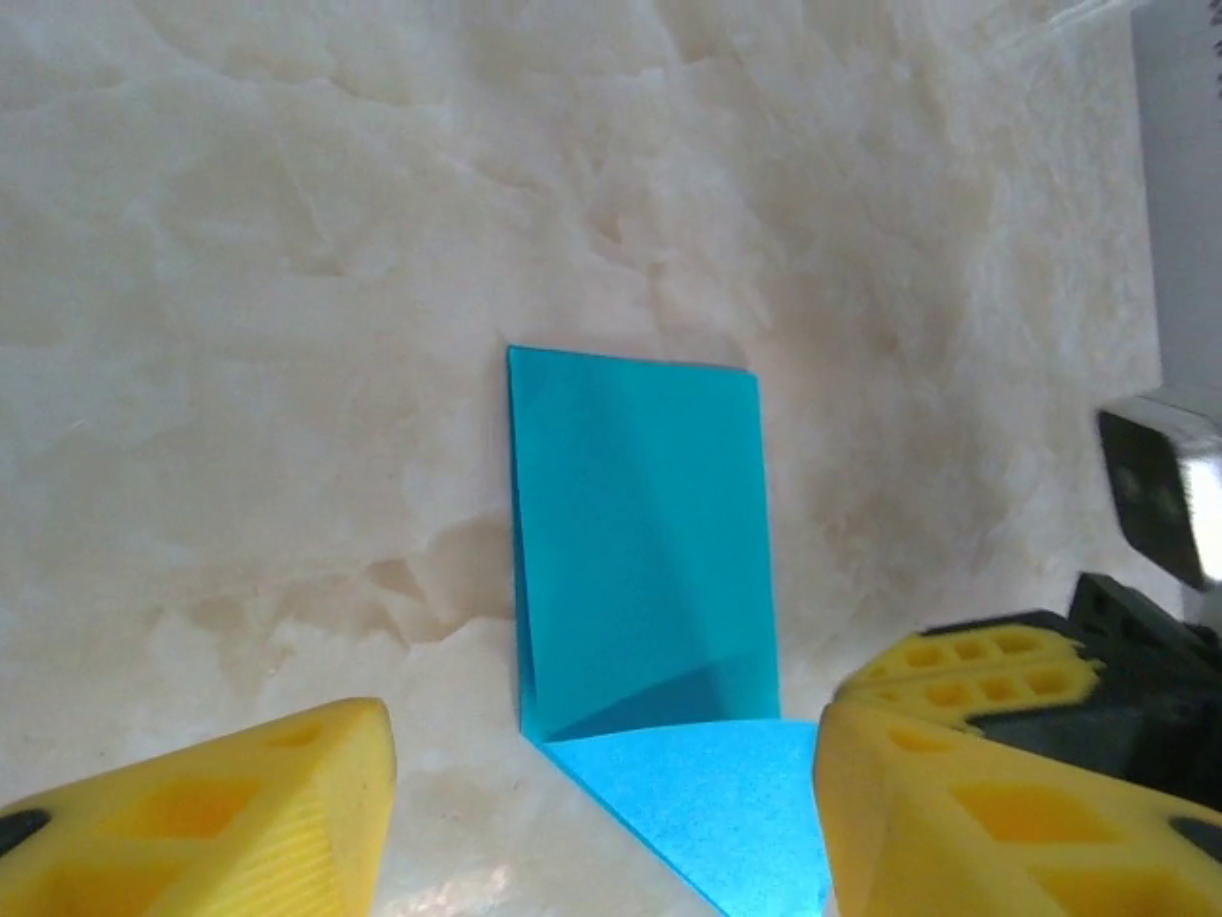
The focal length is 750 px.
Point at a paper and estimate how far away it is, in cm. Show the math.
Pixel: (646, 621)
Opposite edges: (631, 361), (683, 874)
Span in the image = √((683 − 631)² + (874 − 361)²) = 516 px
True span ≈ 14.9 cm
Depth = focal length × true span ÷ span in the image = 750 × 14.9 ÷ 516 = 21.7 cm
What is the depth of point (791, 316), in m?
0.27
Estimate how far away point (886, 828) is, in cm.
7.4
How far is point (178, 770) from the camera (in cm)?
7.3
